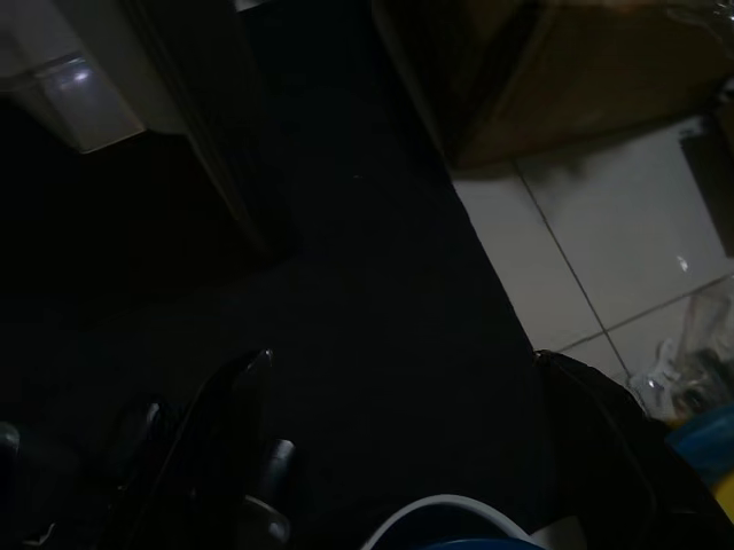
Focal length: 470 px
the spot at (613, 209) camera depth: 79.5 cm.
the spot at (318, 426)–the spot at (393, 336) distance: 16.5 cm.
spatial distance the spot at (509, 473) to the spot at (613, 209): 47.1 cm.
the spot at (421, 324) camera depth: 69.2 cm.
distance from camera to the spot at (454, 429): 65.5 cm.
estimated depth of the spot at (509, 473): 64.5 cm.
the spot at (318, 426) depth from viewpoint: 64.1 cm.
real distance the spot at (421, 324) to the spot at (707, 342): 45.5 cm.
